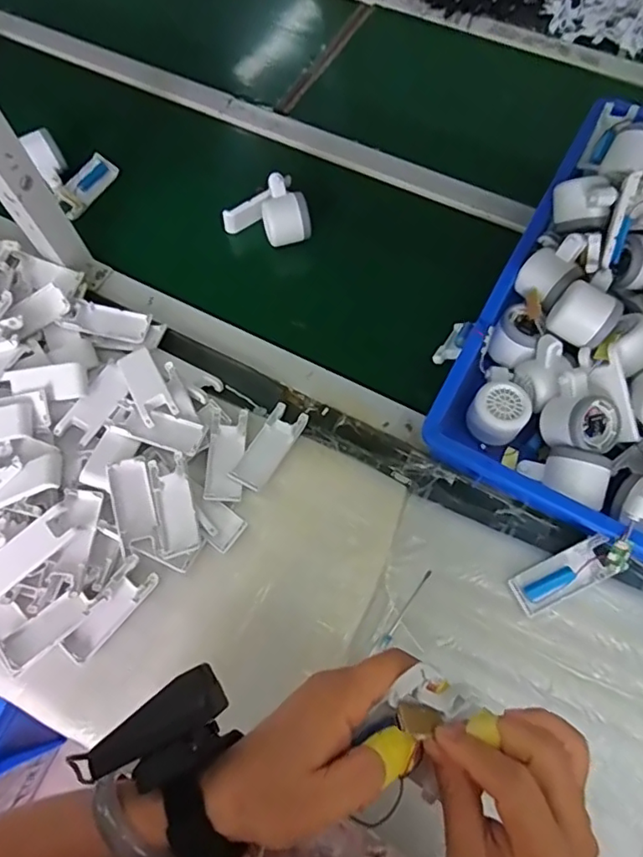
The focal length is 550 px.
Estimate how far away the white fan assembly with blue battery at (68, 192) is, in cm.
75.1
